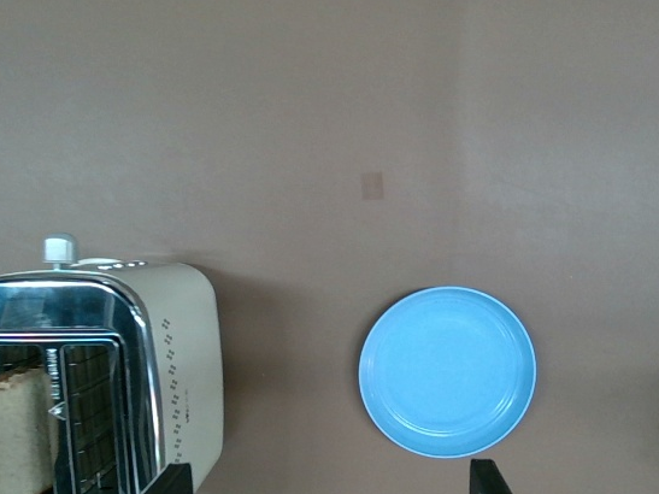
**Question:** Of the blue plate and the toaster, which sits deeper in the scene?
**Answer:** The blue plate

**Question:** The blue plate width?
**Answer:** 199 mm

